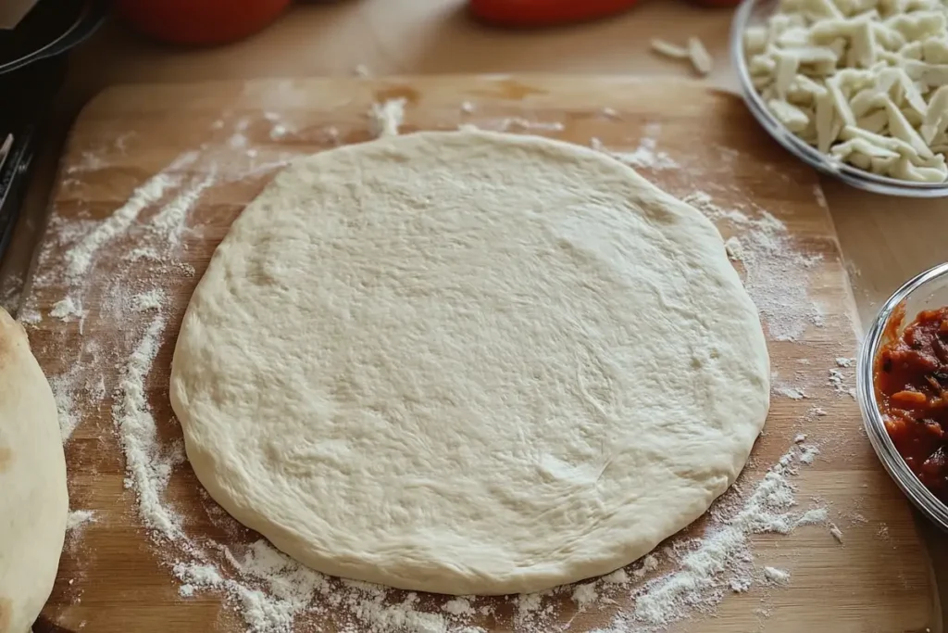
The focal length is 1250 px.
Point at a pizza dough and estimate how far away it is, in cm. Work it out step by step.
Location: (469, 364)
Endpoints: (175, 364), (767, 364)
Span in the image = 767 - 175 = 592 px
Actual span ≈ 29.5 cm
Distance = focal length · actual span / span in the image = 1250 · 29.5 / 592 = 62.3 cm
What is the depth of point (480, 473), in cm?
59.1
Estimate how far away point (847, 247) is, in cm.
71.1
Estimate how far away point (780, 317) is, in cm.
66.5
